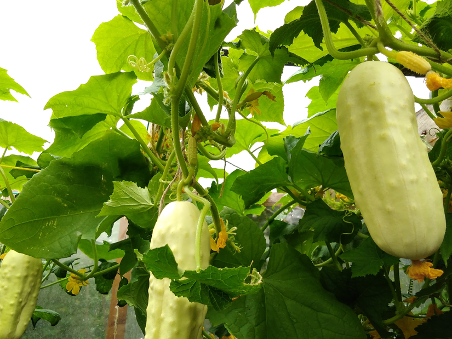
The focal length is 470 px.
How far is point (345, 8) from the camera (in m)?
0.34
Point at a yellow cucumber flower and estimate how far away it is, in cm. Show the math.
Pixel: (423, 271)
Edges: (406, 269), (442, 273)
Span in the image = √((442 - 406)² + (273 - 269)²) = 36 px
Actual span ≈ 2.4 cm
Depth = focal length × actual span / span in the image = 470 × 2.4 / 36 = 31.3 cm
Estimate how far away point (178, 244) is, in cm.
28.9
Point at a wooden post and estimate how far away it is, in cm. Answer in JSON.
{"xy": [115, 329], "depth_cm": 101.5}
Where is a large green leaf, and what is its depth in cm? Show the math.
Pixel: (68, 198)
Edges: (11, 247), (135, 142)
Span in the image = √((135 - 11)² + (247 - 142)²) = 162 px
Actual span ≈ 16.1 cm
Depth = focal length × actual span / span in the image = 470 × 16.1 / 162 = 46.7 cm
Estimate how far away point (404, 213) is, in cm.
25.8
